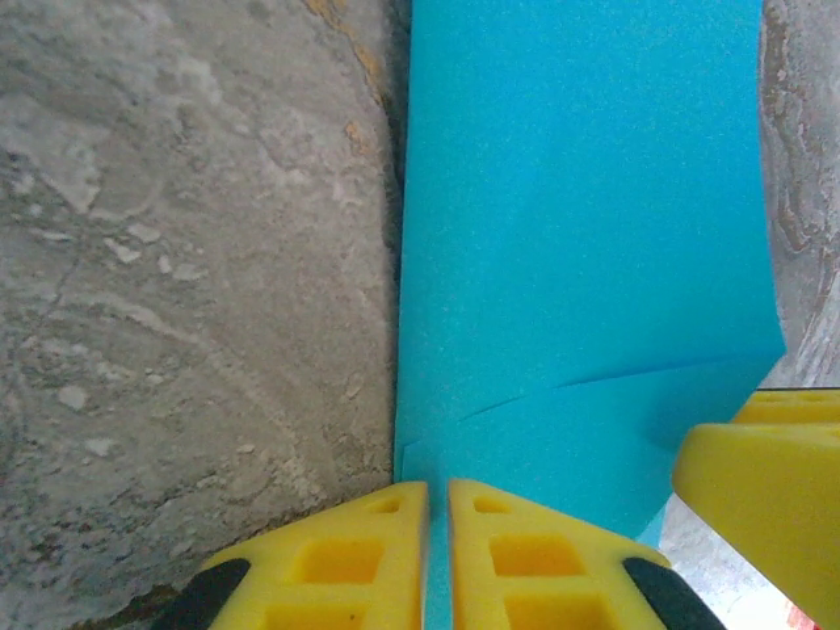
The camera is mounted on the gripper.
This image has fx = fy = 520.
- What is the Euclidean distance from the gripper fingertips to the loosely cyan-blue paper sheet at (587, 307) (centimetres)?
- about 4.9 centimetres
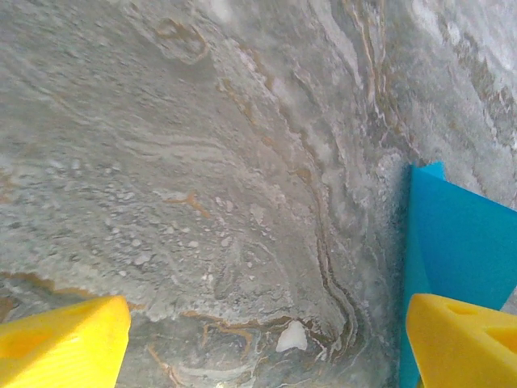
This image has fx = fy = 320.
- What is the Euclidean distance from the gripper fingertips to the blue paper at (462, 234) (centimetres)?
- about 15.2 centimetres
